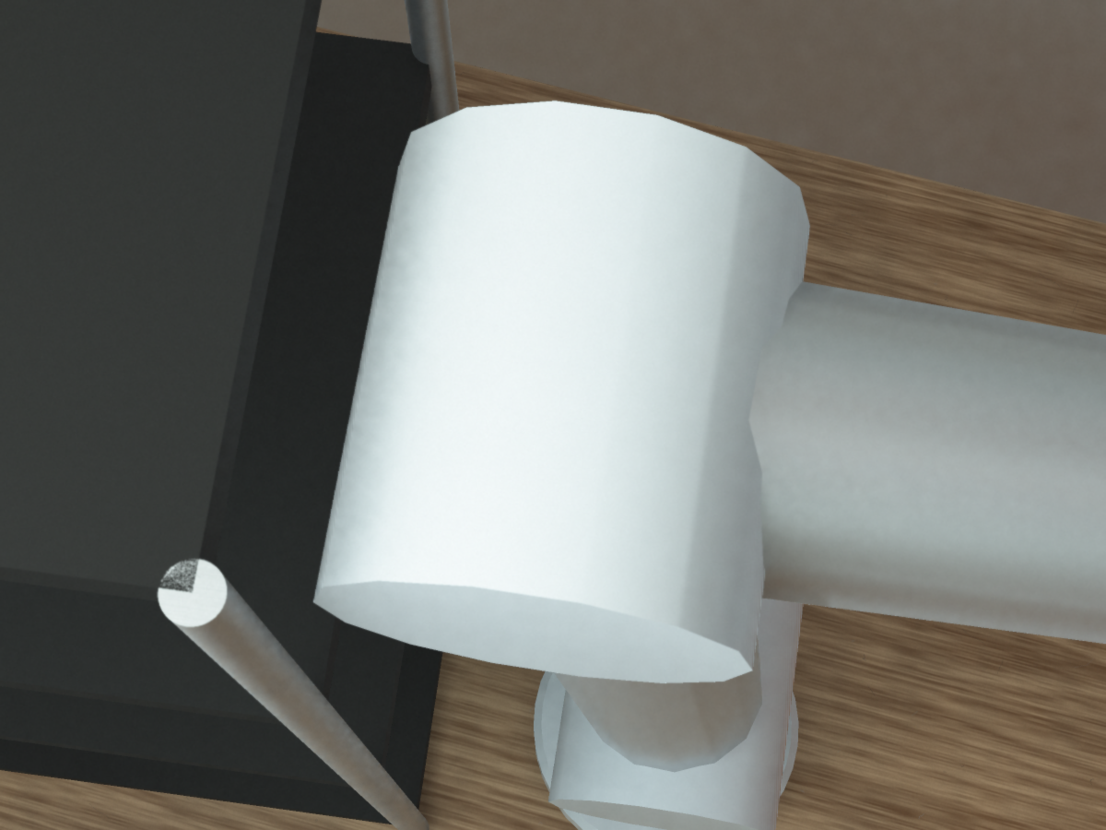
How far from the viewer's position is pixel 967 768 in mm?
990

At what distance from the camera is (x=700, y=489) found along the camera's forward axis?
40.9 cm

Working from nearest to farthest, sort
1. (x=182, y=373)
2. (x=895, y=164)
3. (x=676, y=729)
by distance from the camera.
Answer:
1. (x=182, y=373)
2. (x=676, y=729)
3. (x=895, y=164)

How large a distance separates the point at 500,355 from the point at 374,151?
0.764 feet

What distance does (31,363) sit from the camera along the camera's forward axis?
1.273 ft

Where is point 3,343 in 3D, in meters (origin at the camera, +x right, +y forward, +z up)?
(-0.112, 0.389, 0.015)

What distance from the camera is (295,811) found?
0.983 metres

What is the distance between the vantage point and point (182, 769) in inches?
38.34

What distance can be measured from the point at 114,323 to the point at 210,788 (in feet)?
2.043

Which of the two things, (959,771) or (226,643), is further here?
(959,771)

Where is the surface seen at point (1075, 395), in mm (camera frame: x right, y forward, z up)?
(123, 450, 5)

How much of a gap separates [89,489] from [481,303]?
9.2cm

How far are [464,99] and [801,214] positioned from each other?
2.187 ft

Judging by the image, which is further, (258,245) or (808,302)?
(808,302)

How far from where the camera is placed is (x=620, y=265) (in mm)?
412

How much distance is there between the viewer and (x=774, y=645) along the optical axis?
84.6 cm

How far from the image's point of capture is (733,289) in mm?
423

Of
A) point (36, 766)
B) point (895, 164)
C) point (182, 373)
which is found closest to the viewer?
point (182, 373)

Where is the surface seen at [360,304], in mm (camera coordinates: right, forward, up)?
(-61, 609, 35)

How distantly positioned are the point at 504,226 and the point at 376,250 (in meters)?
0.202

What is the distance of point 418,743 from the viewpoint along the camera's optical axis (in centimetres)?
97.7

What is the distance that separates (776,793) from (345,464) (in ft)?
1.531
